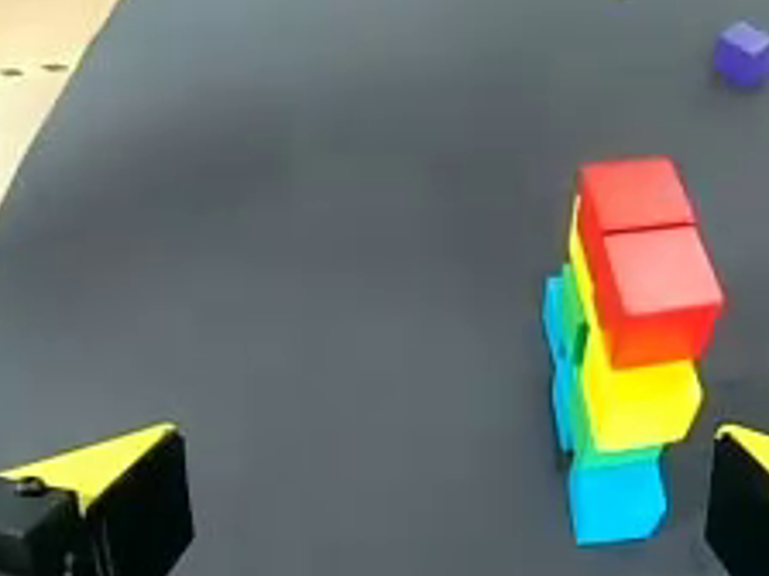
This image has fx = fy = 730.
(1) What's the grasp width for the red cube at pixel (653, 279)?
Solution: 3.5 cm or so.
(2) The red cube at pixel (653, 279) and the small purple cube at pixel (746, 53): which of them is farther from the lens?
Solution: The small purple cube sits farther back.
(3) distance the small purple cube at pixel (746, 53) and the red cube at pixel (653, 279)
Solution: I get 30.9 cm.
